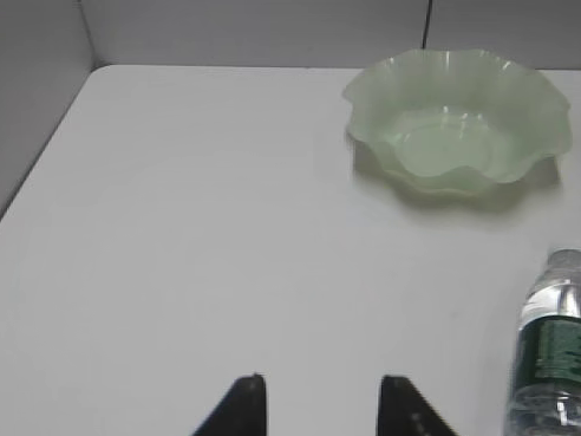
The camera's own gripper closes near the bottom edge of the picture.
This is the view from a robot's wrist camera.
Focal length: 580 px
Find: distance between gripper tips and the bottle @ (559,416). Tell me briefly.
About 26.7 centimetres.
